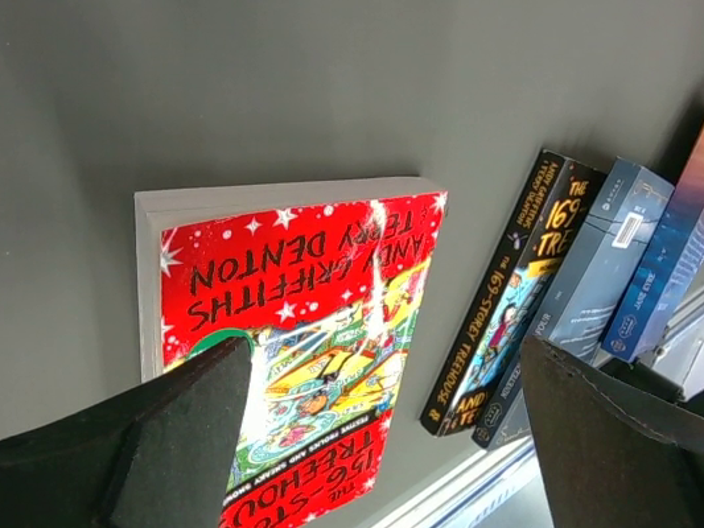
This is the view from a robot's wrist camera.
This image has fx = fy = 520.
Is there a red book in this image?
Yes
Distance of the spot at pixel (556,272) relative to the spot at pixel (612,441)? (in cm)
27
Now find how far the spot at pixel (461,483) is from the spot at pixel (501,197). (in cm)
28
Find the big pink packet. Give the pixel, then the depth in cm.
Not in frame
